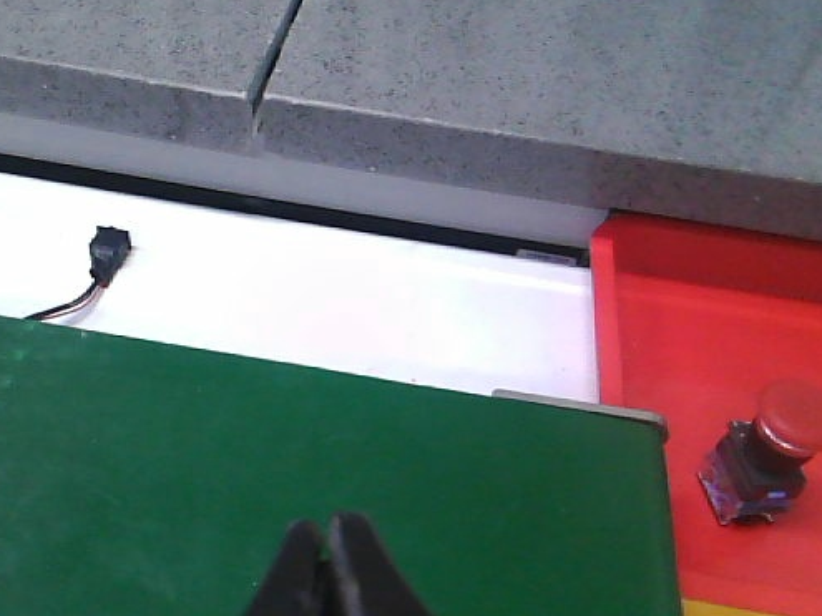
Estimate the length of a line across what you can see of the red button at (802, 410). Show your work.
Real span: about 3.6 cm
Endpoints: (802, 381), (802, 457)
Apparent span = 457 - 381 = 76 px
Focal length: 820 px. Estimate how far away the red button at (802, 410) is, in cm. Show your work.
Distance from the camera = focal length * real span / apparent span = 820 * 3.6 / 76 = 38.8 cm
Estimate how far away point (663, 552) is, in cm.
33.1
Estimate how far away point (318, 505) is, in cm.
33.3
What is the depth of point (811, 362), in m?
0.490
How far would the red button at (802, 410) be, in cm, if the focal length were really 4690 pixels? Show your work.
Distance from the camera = focal length * real span / apparent span = 4690 * 3.6 / 76 = 222.2 cm
